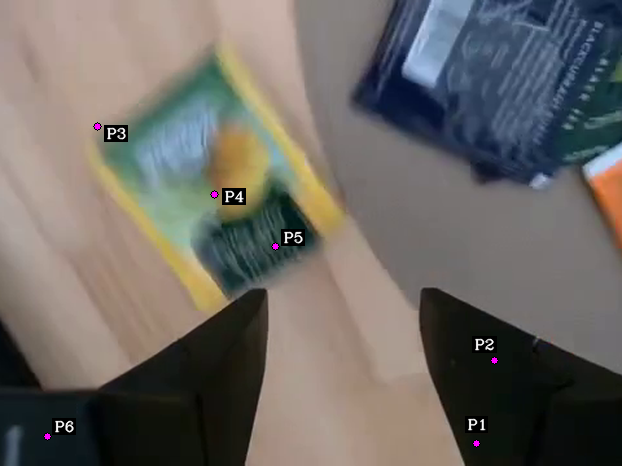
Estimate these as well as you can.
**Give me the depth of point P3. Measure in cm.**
15.0 centimeters

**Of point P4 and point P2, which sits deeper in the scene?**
point P4

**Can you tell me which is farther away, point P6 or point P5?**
point P5

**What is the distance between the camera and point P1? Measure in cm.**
7.8 centimeters

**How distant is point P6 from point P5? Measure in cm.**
12.2 centimeters

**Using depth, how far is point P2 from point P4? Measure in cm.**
10.9 centimeters

